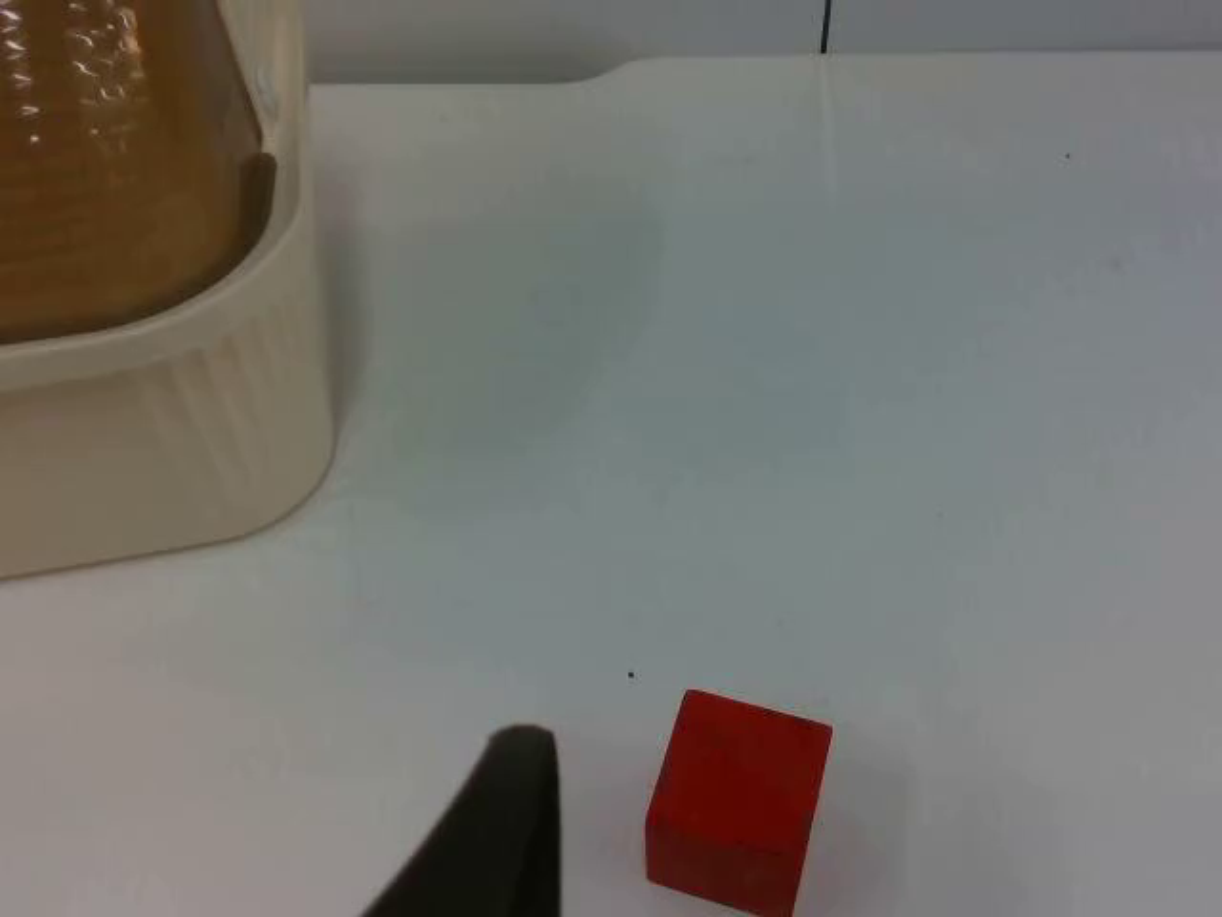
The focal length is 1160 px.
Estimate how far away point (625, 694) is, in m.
0.435
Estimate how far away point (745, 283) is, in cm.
59.5
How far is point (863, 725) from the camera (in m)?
0.423
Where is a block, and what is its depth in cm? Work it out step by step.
Pixel: (739, 805)
Edge pixels: (655, 786), (811, 822)
Size in pixels = sqrt((811 - 655)^2 + (822 - 786)^2) = 160 px
Physical size ≈ 4.7 cm
Depth = focal length * physical size / size in pixels = 1160 * 4.7 / 160 = 34.1 cm
